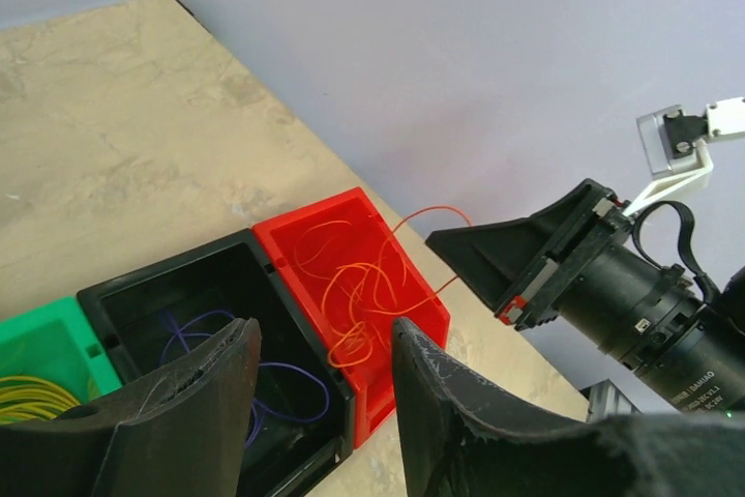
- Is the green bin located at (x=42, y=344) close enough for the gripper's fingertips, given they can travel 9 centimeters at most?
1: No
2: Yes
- 1
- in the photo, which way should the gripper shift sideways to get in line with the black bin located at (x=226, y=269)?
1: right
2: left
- 2
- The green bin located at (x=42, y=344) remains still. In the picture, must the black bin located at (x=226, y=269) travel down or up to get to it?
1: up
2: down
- 2
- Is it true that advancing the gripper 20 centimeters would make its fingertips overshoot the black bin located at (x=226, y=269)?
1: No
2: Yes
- 2
